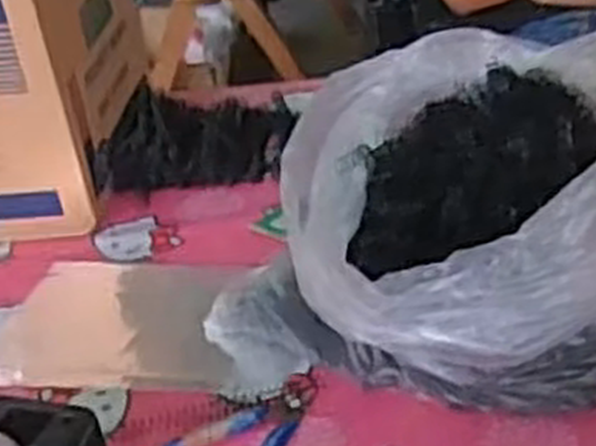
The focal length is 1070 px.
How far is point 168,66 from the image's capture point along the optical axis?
8.345 ft

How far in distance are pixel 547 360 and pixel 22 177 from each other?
1.829 ft

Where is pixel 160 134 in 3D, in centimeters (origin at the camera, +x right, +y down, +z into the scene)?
(-13.9, -9.0, 115.7)

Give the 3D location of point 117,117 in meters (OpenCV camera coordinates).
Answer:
(-0.187, -0.109, 1.188)

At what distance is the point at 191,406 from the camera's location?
820mm

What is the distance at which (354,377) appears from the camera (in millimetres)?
789

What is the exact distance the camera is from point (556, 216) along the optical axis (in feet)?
2.191

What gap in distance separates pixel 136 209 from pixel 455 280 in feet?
1.623

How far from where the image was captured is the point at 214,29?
2.910m

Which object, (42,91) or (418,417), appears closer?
(418,417)

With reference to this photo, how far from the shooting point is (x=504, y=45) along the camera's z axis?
37.54 inches

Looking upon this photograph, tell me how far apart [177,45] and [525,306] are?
6.455 ft

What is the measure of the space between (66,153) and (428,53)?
0.349 metres

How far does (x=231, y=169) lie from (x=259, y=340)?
0.302 metres

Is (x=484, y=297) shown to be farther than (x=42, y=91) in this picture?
No

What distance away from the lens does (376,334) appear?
74.7 centimetres

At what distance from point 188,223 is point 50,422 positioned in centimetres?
41.9

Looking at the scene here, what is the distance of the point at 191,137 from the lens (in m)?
1.167

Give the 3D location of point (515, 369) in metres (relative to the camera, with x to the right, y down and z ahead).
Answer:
(0.152, 0.103, 0.733)

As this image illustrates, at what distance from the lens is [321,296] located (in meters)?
0.774
